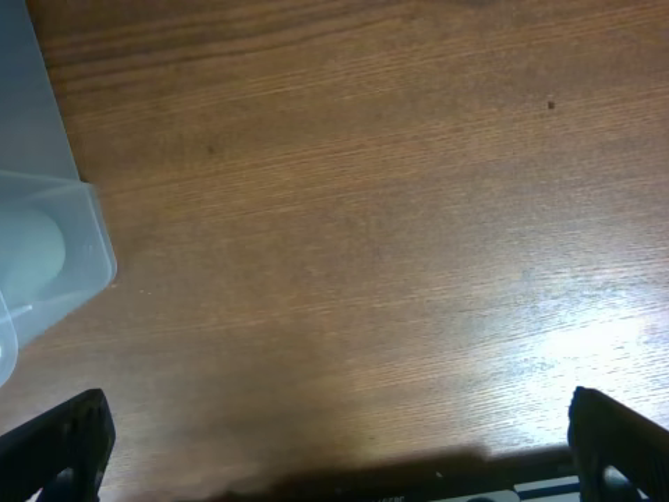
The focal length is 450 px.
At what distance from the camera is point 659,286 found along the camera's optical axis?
30.9cm

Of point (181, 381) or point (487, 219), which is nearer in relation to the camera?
point (487, 219)

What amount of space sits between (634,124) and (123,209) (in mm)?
344

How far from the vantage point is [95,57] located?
0.963ft

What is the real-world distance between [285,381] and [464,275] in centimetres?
14.9

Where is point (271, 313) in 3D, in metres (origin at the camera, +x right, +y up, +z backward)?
(-0.045, -0.044, -0.320)

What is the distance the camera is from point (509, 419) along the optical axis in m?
0.329

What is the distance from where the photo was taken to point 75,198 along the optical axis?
30.6 cm

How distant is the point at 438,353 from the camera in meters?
0.322

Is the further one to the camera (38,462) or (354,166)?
(354,166)

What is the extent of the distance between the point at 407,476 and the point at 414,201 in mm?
206

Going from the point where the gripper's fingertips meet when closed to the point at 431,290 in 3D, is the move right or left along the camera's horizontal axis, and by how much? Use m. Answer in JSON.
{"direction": "right", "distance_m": 0.068}

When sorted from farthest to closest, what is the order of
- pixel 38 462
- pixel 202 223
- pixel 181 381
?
pixel 181 381, pixel 202 223, pixel 38 462

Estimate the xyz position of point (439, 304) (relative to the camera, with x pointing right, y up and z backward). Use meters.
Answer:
(0.073, -0.037, -0.315)

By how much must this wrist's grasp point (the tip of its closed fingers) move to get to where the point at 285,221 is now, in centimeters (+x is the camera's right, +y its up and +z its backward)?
(-3.3, 5.5, -21.4)

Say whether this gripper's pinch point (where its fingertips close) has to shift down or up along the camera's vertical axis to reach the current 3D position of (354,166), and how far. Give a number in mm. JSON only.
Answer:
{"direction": "up", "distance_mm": 91}

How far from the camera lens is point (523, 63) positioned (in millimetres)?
286

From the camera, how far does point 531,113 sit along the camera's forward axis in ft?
0.957

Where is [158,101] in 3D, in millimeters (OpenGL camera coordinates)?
(-117, 99, -297)

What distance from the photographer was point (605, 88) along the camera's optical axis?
0.288 m

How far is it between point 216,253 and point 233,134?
8.1 centimetres

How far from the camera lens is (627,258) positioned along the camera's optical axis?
30.6 centimetres

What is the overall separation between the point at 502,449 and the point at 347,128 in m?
0.257

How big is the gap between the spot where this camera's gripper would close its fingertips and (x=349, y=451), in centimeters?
26.8

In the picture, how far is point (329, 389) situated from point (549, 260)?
17.9 cm

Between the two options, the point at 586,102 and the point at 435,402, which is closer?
the point at 586,102

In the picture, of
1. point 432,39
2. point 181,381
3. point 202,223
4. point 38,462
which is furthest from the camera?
point 181,381
